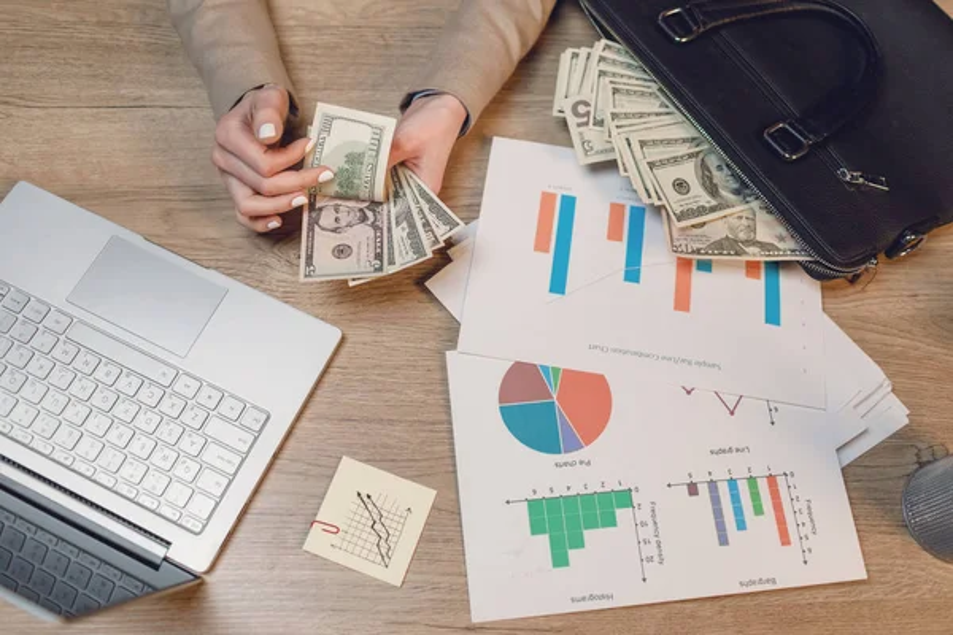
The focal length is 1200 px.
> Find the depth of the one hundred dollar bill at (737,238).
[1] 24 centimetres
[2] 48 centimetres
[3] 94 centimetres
3
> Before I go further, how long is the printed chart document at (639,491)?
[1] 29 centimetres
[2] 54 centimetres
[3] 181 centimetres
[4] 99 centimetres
1
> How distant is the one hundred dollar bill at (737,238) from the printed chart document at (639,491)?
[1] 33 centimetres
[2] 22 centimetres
2
